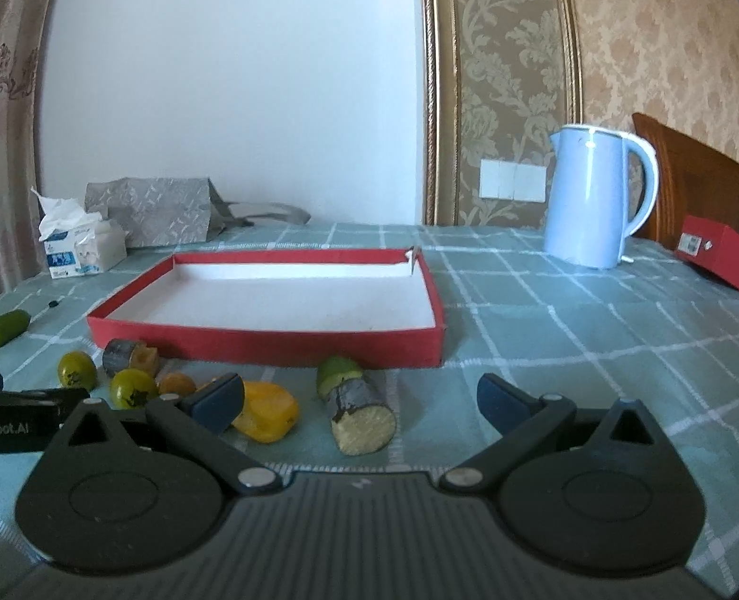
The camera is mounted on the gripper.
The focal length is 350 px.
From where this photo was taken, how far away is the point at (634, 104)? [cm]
The camera is 69.8 cm from the point at (634, 104).

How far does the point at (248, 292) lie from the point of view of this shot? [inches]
I'd estimate 15.2 in.

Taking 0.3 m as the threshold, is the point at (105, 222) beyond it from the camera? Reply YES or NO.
YES

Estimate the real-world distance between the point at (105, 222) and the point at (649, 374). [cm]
It comes to 74.8 cm.

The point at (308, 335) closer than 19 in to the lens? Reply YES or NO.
YES

